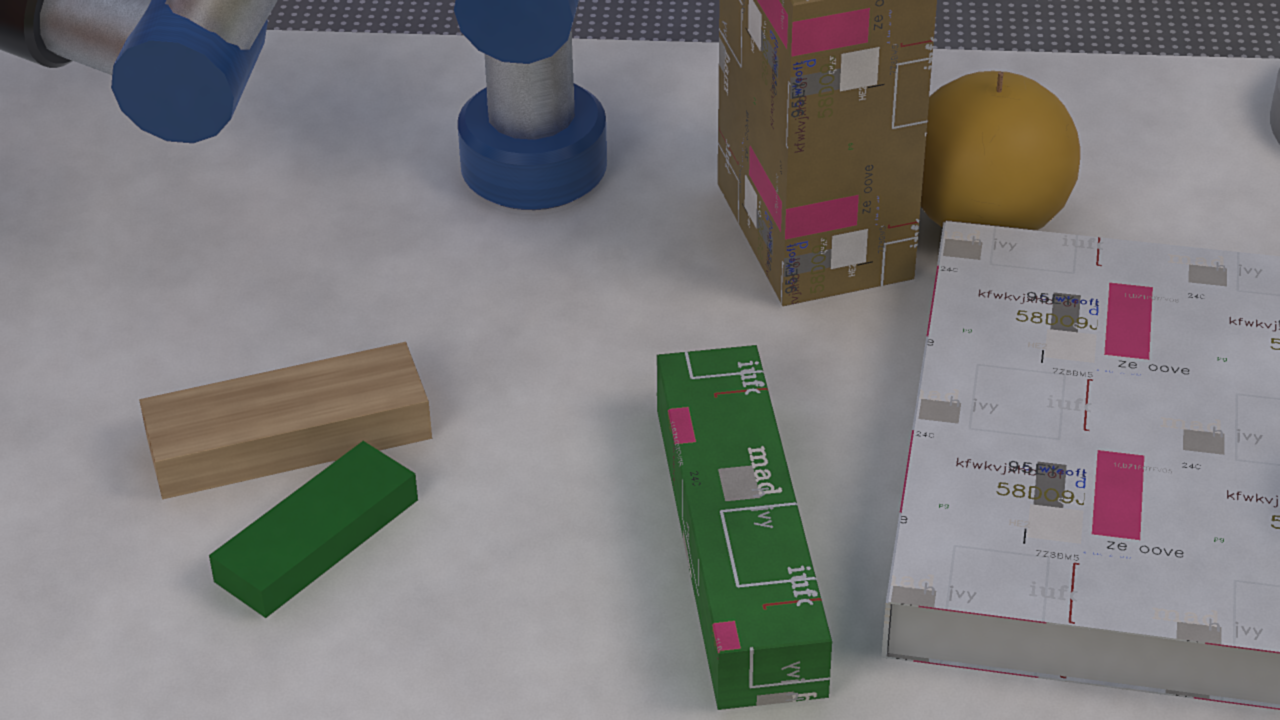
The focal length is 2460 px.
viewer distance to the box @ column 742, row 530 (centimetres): 100.4
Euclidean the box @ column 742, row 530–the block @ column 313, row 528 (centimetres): 18.1
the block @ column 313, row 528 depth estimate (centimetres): 103.4
